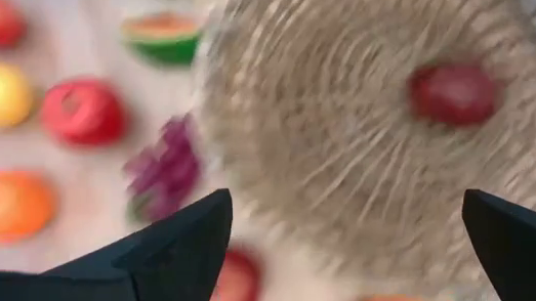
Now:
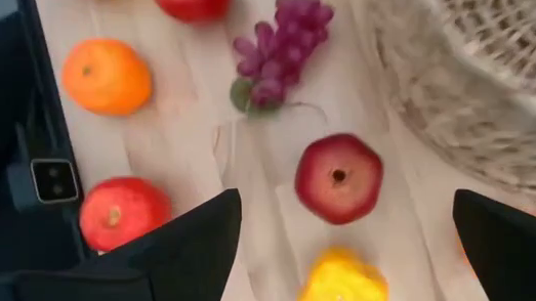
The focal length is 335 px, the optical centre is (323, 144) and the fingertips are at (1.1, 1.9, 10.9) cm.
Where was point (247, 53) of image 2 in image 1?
[135, 176]
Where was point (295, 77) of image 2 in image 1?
[184, 191]
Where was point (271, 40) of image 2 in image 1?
[155, 165]
